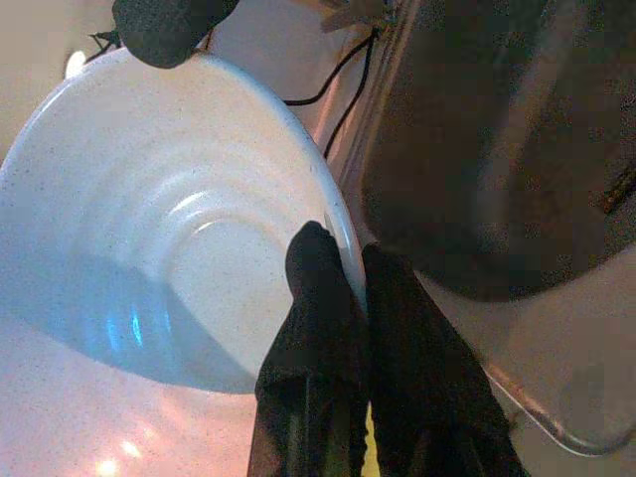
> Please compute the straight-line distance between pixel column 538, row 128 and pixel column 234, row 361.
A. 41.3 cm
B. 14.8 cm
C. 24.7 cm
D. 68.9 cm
A.
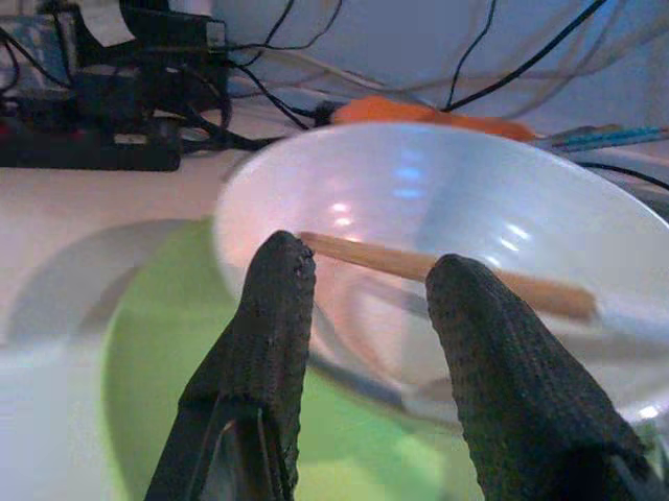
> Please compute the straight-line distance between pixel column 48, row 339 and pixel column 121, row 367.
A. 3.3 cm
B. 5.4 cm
B.
